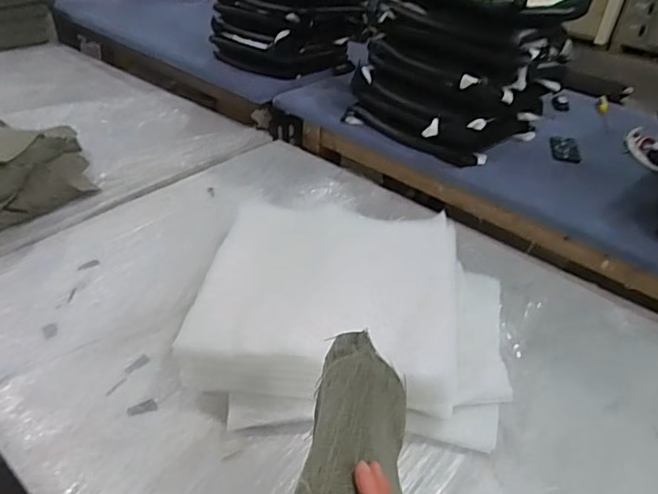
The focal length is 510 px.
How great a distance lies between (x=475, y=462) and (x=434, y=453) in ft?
0.23

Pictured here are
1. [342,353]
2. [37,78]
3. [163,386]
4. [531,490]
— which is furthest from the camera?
[37,78]

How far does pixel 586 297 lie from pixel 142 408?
1.06 m

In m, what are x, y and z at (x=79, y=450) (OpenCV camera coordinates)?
(-0.436, 0.356, 0.892)

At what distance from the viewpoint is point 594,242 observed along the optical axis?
1.33 m

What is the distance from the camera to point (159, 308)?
1.14 m

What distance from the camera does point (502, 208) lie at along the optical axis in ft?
4.84

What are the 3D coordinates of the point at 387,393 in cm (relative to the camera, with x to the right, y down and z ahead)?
(6.5, 16.4, 56.8)

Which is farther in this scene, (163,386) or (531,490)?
(163,386)

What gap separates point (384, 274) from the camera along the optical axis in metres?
1.07

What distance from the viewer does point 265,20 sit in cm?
186.4

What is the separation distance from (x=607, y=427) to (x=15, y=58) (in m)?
2.74

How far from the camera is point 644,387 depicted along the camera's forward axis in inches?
41.60

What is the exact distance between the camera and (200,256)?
4.215 feet

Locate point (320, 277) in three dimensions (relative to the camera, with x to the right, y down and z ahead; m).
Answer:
(-0.016, 0.062, 1.038)

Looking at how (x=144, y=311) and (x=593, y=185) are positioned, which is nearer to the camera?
(x=144, y=311)

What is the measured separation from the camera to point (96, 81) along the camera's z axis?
7.159ft

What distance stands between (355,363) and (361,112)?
1263 millimetres

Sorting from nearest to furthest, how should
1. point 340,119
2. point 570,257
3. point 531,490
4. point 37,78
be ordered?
point 531,490
point 570,257
point 340,119
point 37,78

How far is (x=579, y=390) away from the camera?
1040mm

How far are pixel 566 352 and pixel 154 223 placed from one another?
1.09 m

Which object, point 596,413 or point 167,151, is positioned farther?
point 167,151

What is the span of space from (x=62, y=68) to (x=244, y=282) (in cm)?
183.6
